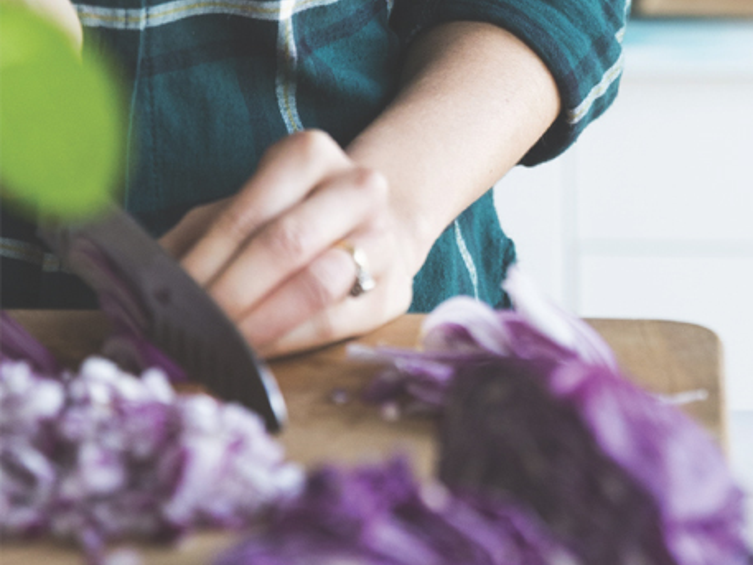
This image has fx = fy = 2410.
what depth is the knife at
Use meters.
0.950 m
